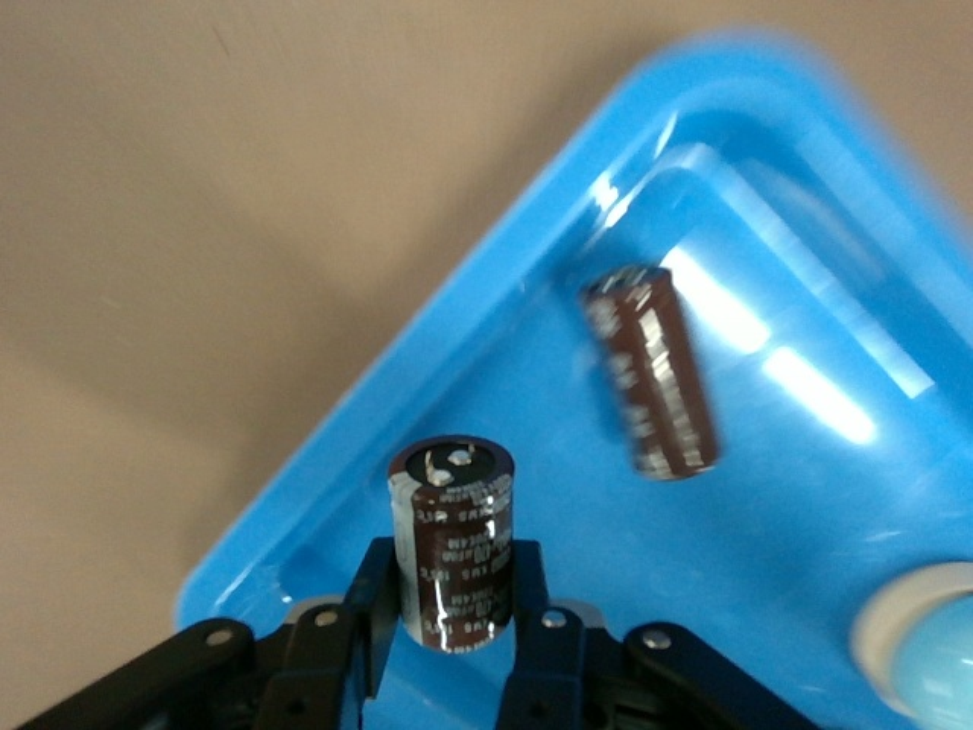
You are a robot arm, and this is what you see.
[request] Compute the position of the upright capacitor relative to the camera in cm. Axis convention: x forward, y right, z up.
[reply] (13.1, -0.9, -3.8)
